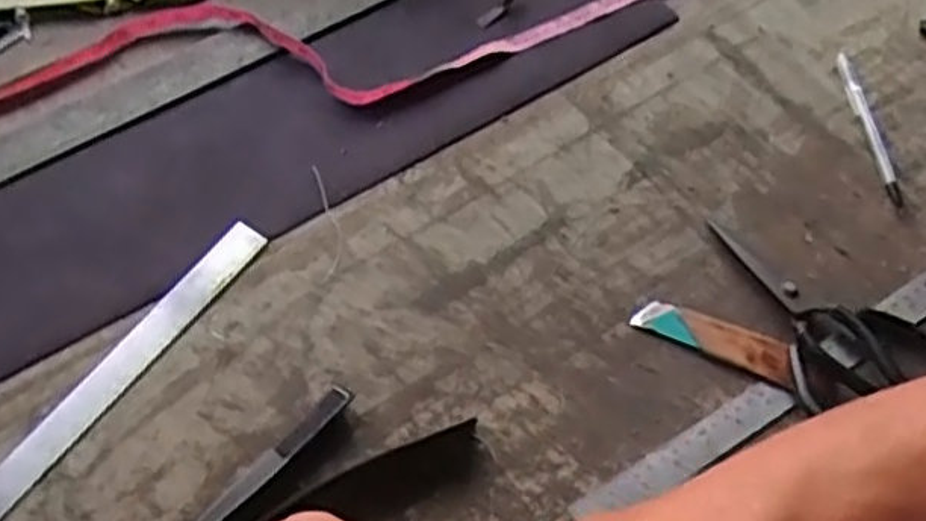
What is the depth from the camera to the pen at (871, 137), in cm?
70.7
